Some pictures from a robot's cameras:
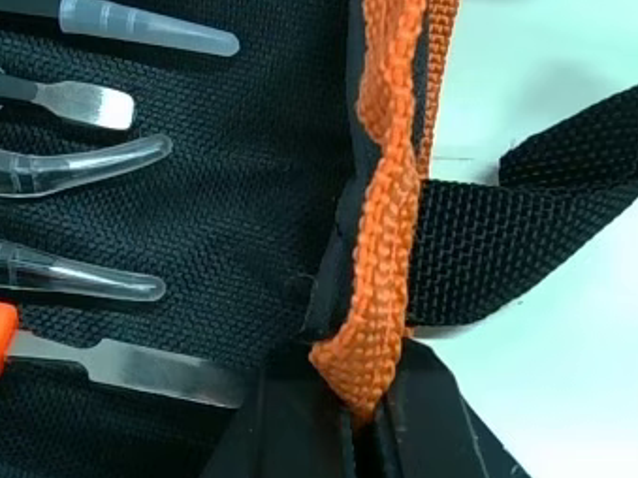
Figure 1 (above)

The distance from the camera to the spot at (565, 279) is 11.9 cm.
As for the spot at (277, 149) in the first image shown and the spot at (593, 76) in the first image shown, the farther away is the spot at (593, 76) in the first image shown.
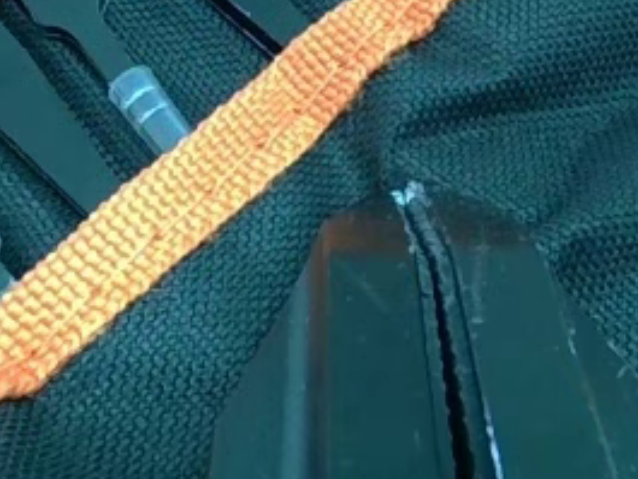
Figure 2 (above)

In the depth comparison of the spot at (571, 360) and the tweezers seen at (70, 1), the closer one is the spot at (571, 360).
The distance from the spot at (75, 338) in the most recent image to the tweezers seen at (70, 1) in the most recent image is 4.4 cm.
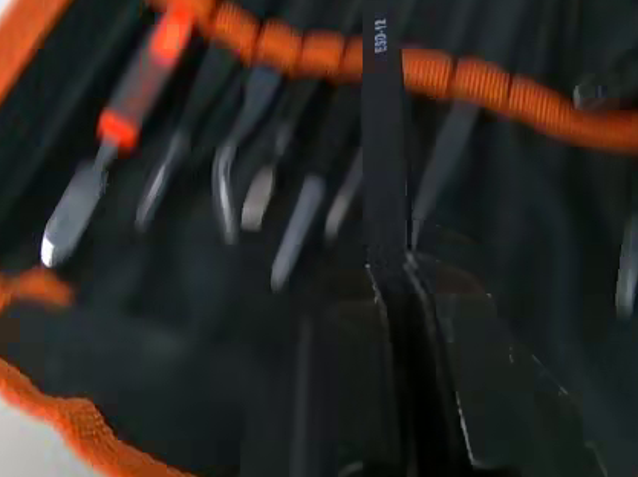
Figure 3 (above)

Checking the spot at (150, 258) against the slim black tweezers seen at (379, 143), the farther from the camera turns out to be the spot at (150, 258).
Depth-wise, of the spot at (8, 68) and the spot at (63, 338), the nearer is the spot at (63, 338).
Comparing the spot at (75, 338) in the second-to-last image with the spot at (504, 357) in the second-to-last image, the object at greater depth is the spot at (75, 338) in the second-to-last image.
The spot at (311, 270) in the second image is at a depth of 7.6 cm.
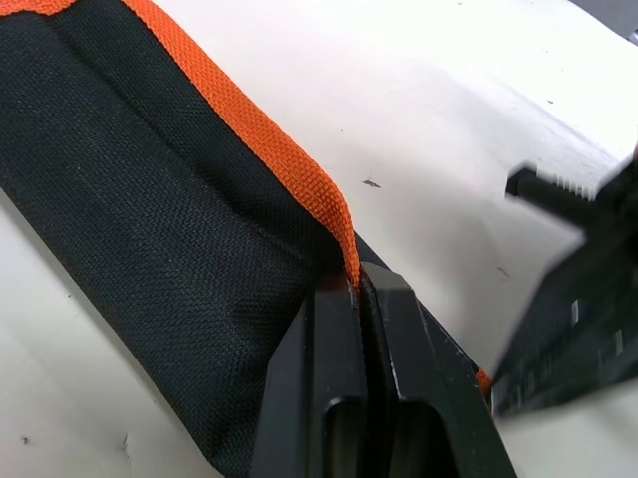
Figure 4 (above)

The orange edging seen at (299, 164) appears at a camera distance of 10.6 cm.
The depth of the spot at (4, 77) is 11.2 cm.
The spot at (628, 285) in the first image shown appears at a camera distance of 11.9 cm.
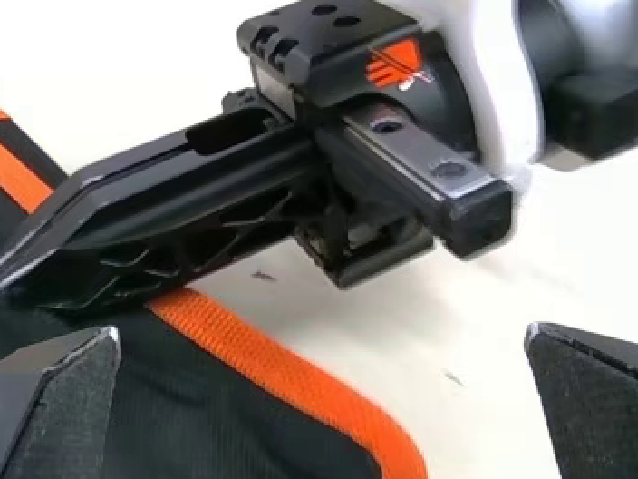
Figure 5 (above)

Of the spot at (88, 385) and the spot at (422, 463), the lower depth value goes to the spot at (88, 385).
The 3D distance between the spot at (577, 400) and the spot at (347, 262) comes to 10.0 cm.
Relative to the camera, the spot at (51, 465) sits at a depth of 7.0 cm.
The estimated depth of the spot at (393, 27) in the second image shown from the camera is 10.8 cm.
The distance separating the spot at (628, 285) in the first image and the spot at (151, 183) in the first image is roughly 7.6 cm.
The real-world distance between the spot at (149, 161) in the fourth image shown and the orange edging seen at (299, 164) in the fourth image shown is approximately 4.1 cm.
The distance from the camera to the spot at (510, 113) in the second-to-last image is 22.1 cm.
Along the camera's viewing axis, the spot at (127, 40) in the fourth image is 12.5 cm out.
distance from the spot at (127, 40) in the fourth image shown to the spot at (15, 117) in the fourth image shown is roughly 4.2 cm
